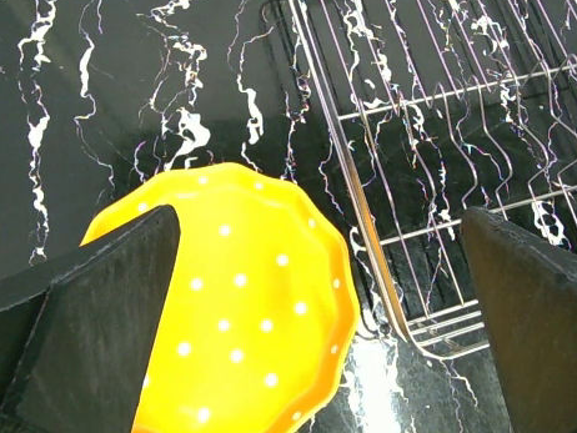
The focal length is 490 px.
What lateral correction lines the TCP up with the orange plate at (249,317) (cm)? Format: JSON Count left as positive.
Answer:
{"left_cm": 5.3}
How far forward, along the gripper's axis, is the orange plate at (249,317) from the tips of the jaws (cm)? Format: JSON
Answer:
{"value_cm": 4.8}
